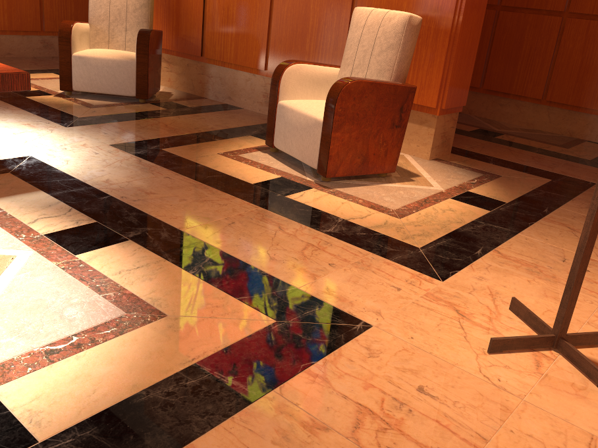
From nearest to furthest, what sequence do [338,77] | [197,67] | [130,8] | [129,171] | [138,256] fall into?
[138,256] < [129,171] < [338,77] < [130,8] < [197,67]

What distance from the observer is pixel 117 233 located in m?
2.40

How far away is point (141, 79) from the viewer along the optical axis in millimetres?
4798

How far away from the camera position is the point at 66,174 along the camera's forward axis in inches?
119

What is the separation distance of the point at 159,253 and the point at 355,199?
1.24 m

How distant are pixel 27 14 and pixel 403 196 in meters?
5.32

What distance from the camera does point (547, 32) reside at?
5423mm

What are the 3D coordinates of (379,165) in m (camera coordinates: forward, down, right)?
(3.48, -0.35, 0.48)

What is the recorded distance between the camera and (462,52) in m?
3.89

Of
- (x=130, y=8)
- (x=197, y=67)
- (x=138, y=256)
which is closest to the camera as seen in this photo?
(x=138, y=256)

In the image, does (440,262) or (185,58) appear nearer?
(440,262)

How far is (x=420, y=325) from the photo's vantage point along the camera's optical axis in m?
1.98

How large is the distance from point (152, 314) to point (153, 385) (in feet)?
1.17

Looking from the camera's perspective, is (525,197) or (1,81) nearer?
(1,81)

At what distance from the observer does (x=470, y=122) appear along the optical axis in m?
5.69

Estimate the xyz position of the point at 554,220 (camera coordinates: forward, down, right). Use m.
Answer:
(3.17, -0.02, 1.37)

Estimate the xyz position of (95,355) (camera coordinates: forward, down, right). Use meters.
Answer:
(1.63, 0.37, -0.57)

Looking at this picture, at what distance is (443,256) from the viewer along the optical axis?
255 cm

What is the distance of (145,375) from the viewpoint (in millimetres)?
1574

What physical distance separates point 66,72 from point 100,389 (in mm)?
3932

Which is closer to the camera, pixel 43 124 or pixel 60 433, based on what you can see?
pixel 60 433

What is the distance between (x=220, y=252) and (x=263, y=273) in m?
0.23

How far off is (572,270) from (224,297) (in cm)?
113
